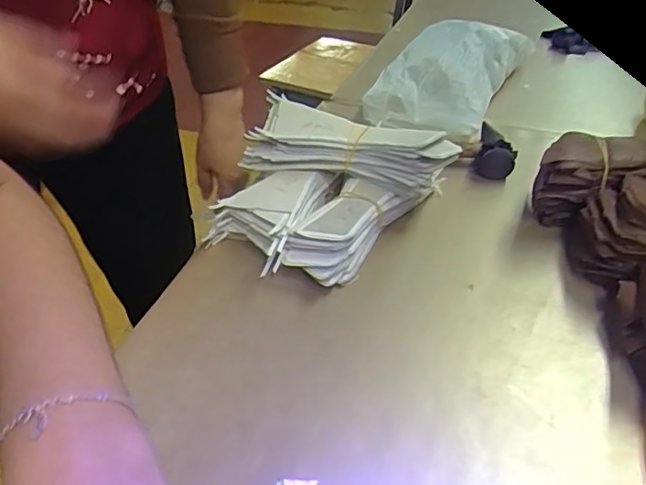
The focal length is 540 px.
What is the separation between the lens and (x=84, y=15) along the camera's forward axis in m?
0.486

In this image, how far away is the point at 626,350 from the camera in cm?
36.1

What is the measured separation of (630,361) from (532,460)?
10.4cm

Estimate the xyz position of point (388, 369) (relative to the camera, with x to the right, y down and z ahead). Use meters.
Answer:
(0.045, 0.087, 0.370)

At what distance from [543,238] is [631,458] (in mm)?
209

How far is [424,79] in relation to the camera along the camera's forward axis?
0.624 m

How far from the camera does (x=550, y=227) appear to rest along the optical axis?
1.591 ft

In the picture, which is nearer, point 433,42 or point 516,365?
point 516,365

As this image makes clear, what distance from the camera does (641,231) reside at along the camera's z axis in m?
0.387

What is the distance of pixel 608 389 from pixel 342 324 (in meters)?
0.184

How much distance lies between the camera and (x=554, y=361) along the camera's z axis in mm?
371

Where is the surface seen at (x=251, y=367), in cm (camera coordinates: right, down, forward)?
(-5.0, 8.7, 37.3)

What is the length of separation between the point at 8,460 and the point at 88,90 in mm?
429

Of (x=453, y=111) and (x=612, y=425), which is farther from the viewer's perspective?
(x=453, y=111)

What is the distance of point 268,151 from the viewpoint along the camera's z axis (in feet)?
1.639

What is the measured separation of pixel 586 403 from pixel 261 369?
0.214 metres

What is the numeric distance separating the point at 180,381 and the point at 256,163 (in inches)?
8.95

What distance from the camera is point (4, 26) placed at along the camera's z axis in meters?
0.391

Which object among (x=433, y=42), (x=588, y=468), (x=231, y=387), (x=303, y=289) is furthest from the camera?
(x=433, y=42)

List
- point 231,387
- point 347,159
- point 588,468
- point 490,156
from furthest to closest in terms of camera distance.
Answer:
point 490,156, point 347,159, point 231,387, point 588,468

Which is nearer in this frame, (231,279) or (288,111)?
(231,279)

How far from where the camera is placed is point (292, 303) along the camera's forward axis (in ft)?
1.382

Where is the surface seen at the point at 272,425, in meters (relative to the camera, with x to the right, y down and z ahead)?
(-0.032, 0.114, 0.333)
